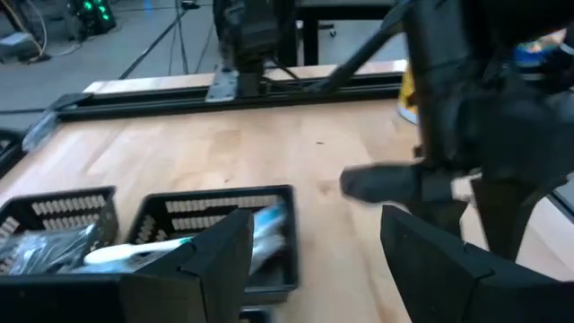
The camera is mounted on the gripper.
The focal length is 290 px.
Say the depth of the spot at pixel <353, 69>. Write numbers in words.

fifty centimetres

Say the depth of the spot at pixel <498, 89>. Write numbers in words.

seventeen centimetres

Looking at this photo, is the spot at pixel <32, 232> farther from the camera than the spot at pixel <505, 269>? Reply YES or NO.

YES

